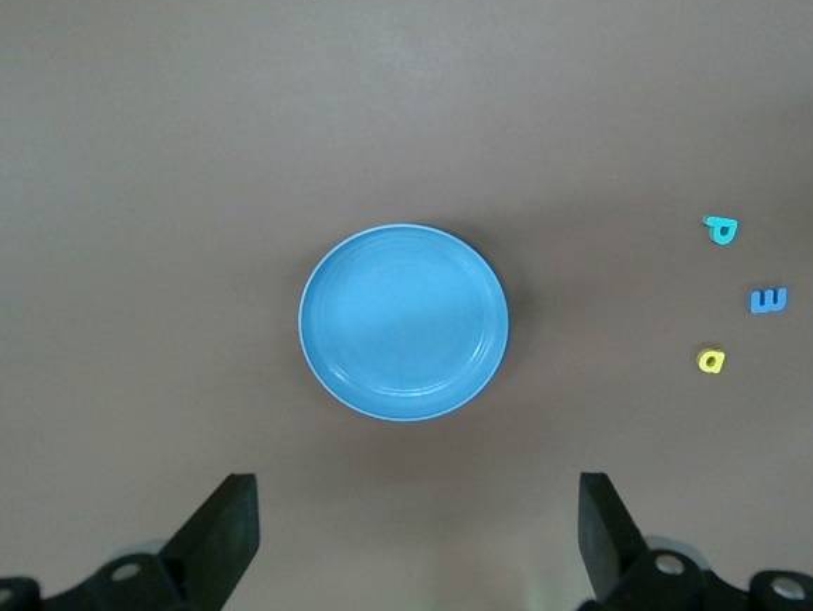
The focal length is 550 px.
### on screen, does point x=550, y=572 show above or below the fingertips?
Point x=550, y=572 appears below the fingertips in the photo.

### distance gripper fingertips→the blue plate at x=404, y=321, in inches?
Right now, the blue plate at x=404, y=321 is 14.7 inches from the gripper tips.

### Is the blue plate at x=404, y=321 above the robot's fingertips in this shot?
Yes.

